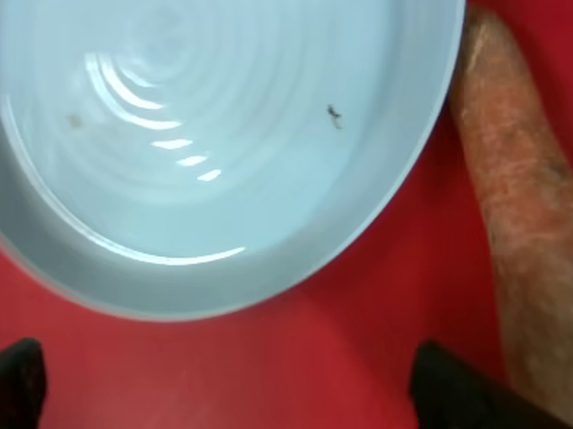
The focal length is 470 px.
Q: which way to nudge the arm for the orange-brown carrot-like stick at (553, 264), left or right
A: right
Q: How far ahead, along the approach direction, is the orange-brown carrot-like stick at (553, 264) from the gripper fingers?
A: Looks like 17 mm.
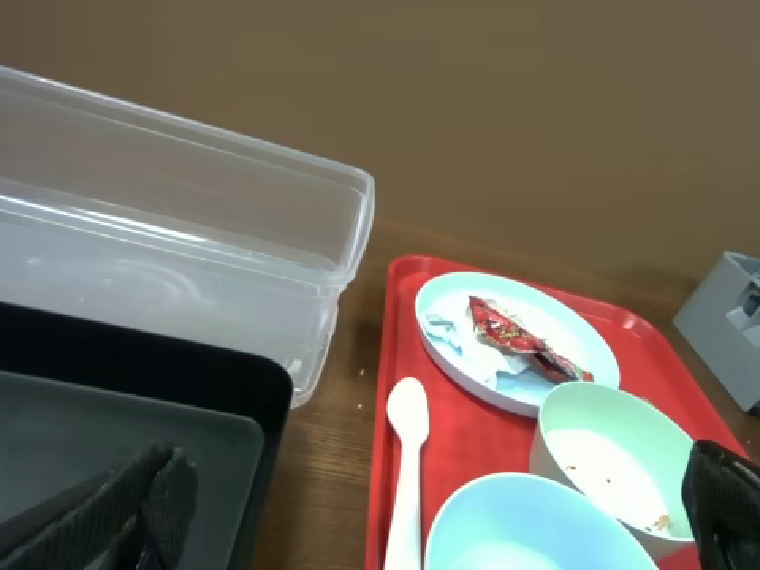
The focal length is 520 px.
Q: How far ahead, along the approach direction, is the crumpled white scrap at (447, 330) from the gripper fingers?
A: Looks like 304 mm.
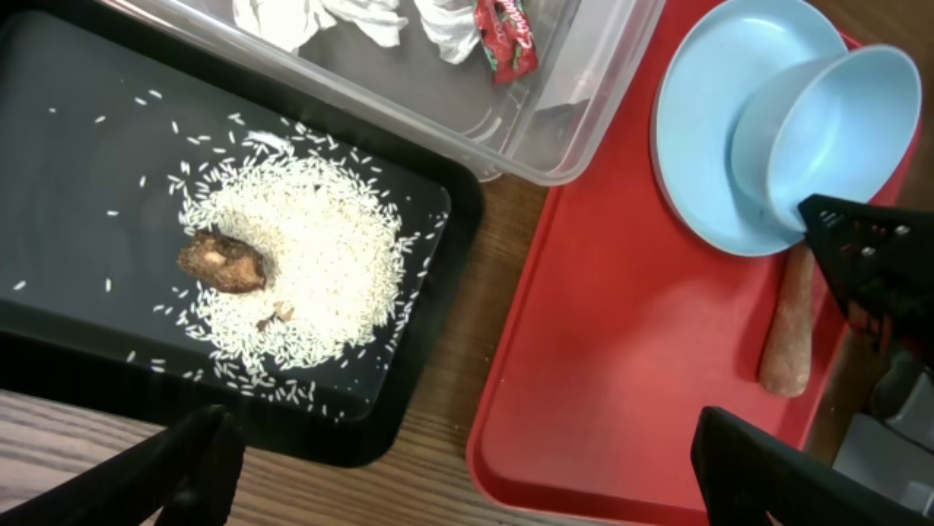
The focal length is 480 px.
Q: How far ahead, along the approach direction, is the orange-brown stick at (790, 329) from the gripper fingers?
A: Looks like 241 mm.
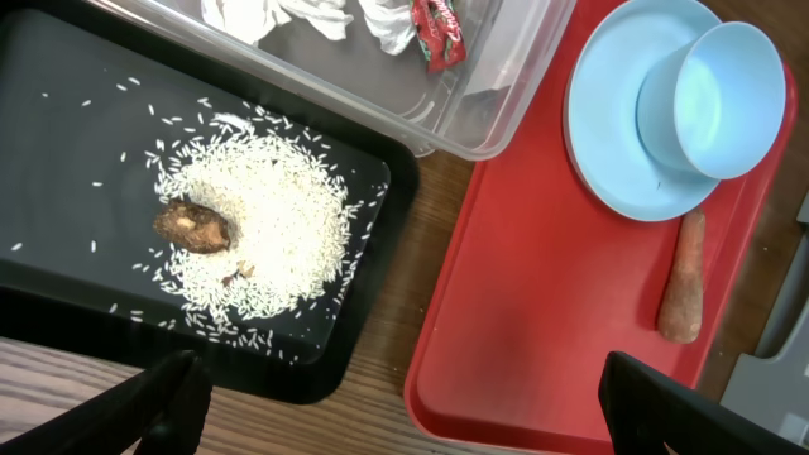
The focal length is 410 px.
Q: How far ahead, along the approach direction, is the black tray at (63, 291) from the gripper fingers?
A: Looks like 143 mm.
